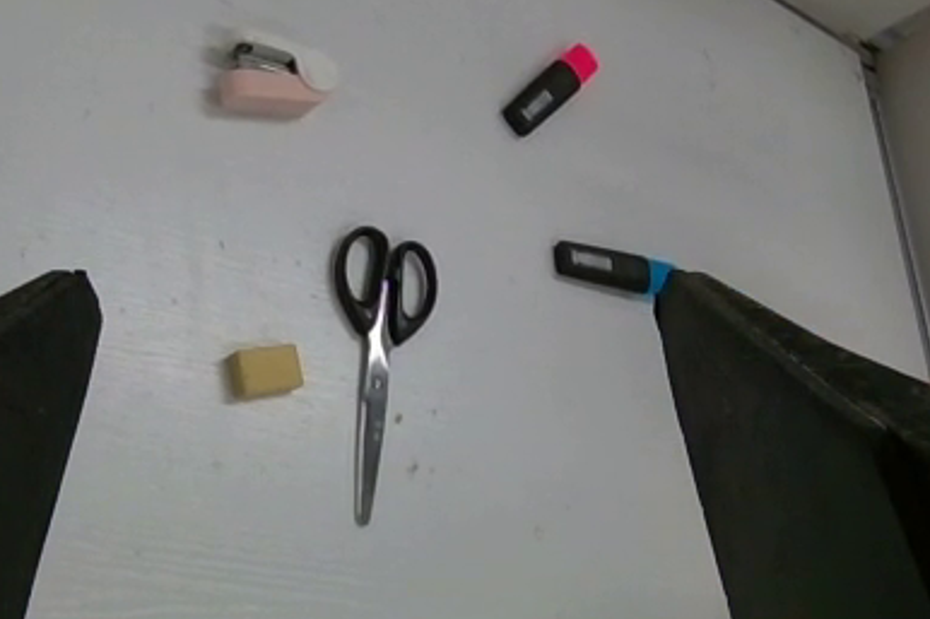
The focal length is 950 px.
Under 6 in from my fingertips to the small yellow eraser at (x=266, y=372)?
no
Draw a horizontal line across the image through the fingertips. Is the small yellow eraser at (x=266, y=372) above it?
no
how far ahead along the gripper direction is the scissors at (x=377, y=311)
18.7 cm
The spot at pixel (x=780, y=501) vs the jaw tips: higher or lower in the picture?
lower
